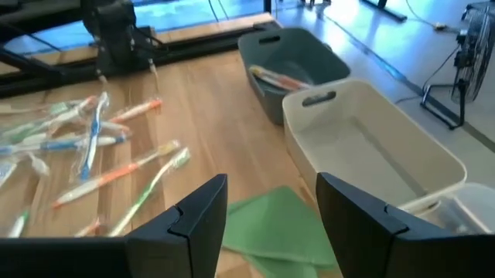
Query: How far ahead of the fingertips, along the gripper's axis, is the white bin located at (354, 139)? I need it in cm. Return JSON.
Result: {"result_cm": 27.1}
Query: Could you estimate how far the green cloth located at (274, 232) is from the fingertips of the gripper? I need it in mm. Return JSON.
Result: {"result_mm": 201}
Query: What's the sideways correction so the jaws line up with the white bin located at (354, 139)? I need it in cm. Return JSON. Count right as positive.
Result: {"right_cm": 14.9}
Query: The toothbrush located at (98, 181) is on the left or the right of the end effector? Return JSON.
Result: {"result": "left"}
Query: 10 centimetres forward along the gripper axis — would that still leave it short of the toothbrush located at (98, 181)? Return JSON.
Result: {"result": true}
